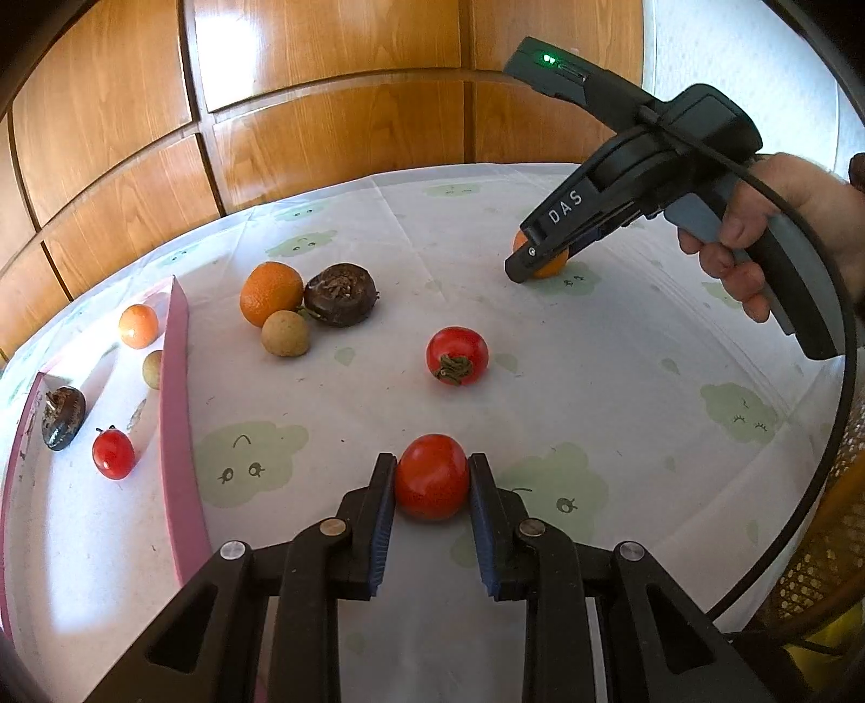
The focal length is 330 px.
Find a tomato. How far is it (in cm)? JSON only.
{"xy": [431, 476], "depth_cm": 10.0}
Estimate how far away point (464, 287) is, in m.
0.209
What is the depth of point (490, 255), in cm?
23.7
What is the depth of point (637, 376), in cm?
15.3
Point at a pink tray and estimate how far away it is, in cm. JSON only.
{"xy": [176, 378], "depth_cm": 14.3}
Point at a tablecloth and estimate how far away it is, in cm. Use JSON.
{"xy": [594, 346], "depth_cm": 16.9}
